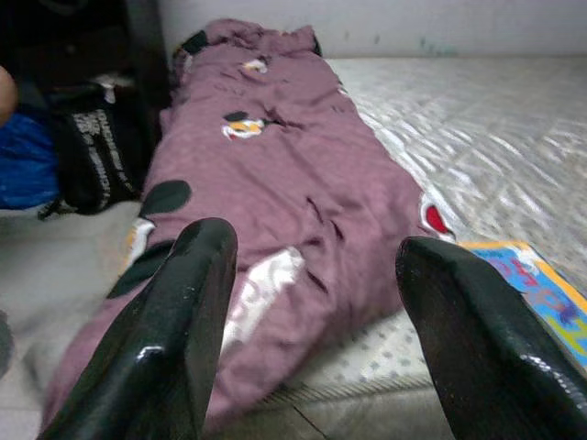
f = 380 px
closer one? the surface at (92, 147) / the surface at (370, 161)
surface at (370, 161)
distance from camera to the surface at (270, 206) (cm)? Leave out the unit.
50.9
Depth-wise, the surface at (482, 100) or the surface at (165, 225): which comes first?
surface at (165, 225)
What's the extra depth of the surface at (564, 264) beyond the surface at (121, 298) (cm)? Leave out the unit.
8.2
